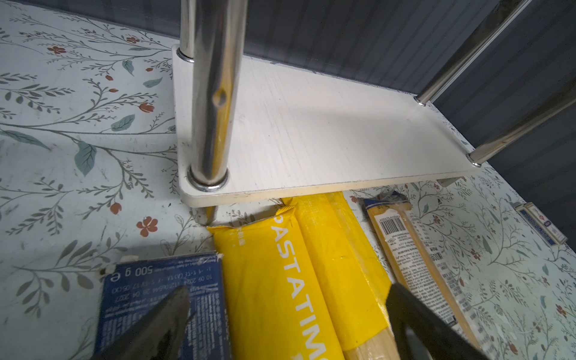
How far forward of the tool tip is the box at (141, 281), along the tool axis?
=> 2.6 cm
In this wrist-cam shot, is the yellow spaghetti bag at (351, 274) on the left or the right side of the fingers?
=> Right
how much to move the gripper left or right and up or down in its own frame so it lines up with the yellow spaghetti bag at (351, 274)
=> 6.1 cm right, 7.8 cm down
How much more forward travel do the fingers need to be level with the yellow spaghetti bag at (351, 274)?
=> 7.4 cm
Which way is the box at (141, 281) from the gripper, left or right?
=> Left
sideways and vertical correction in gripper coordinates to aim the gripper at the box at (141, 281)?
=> 9.5 cm left, 2.6 cm down
